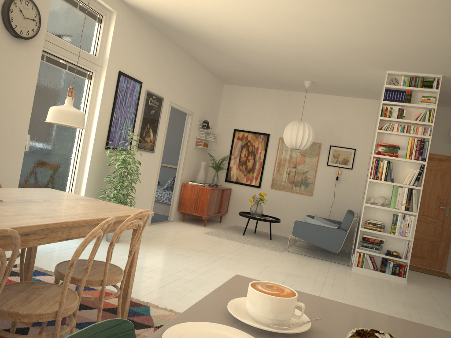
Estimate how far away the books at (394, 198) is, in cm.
555.1
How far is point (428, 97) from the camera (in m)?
5.468
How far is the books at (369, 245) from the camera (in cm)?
560.7
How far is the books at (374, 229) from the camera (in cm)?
559.7
